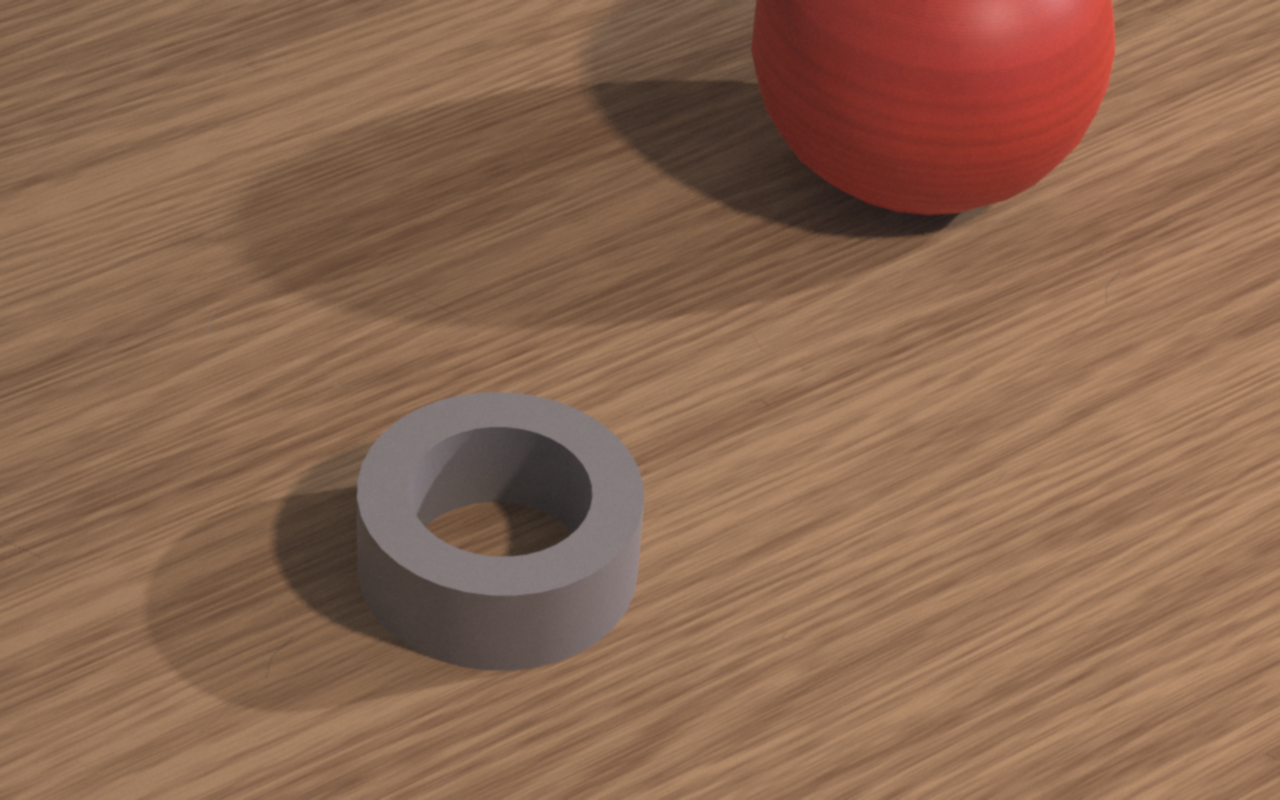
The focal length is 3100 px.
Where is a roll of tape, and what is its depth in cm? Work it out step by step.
Pixel: (491, 592)
Edges: (357, 531), (640, 531)
Span in the image = 640 - 357 = 283 px
Actual span: about 4.9 cm
Distance = focal length * actual span / span in the image = 3100 * 4.9 / 283 = 53.7 cm
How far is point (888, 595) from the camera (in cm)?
55.4
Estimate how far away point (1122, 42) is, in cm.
67.9
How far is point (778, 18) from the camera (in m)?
0.603
